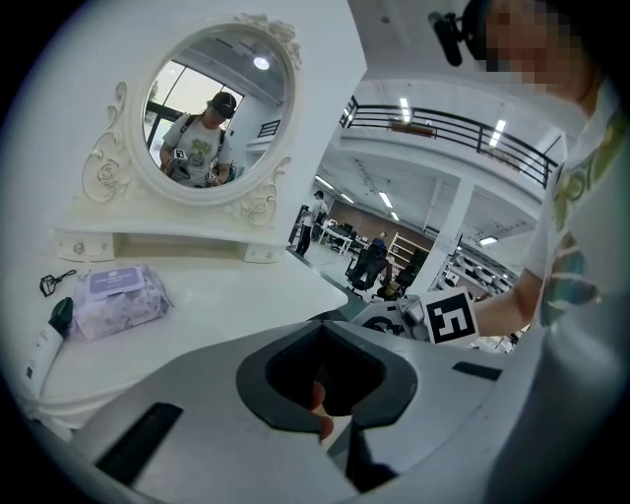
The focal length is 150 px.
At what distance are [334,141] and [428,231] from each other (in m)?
3.868

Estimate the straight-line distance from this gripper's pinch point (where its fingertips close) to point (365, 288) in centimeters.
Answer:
265.4

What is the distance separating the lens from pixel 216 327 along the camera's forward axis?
0.740 ft

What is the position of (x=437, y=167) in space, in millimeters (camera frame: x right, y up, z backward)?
(1888, 1295, -1777)

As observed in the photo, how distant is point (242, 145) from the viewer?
4137 mm

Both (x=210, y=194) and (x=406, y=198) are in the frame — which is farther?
(x=406, y=198)

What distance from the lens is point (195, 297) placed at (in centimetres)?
25.6

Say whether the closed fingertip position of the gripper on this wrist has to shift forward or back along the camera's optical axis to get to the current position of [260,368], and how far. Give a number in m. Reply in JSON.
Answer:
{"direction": "back", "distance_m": 0.057}

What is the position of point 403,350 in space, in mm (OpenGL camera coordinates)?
(44, -52, -61)

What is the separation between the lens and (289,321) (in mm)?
331

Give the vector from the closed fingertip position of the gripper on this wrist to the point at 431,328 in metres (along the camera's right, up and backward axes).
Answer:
(0.137, -0.046, -0.038)

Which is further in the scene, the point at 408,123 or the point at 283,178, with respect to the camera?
the point at 408,123

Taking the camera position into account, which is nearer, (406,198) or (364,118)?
(364,118)

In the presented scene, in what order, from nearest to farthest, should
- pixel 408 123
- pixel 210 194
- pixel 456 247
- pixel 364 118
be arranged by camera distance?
1. pixel 210 194
2. pixel 456 247
3. pixel 408 123
4. pixel 364 118

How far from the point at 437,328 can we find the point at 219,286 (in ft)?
1.422

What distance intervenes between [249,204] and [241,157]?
5.444 metres

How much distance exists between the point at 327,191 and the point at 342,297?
14.888ft

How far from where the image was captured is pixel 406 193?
3686 millimetres

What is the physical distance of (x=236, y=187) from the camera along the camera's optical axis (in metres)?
0.443

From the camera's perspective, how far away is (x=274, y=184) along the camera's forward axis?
1.780ft

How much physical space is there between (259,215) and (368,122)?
3722 mm

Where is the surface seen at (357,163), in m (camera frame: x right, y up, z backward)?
(1.068, 2.285, -3.539)

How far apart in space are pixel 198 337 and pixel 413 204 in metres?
5.169

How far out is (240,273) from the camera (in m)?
0.417

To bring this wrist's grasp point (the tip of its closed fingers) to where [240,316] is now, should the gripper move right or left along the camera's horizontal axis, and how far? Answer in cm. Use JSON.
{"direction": "left", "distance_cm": 17.0}

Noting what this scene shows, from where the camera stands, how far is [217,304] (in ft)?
0.896

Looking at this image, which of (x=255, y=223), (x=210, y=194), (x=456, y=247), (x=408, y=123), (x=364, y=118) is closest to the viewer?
(x=210, y=194)
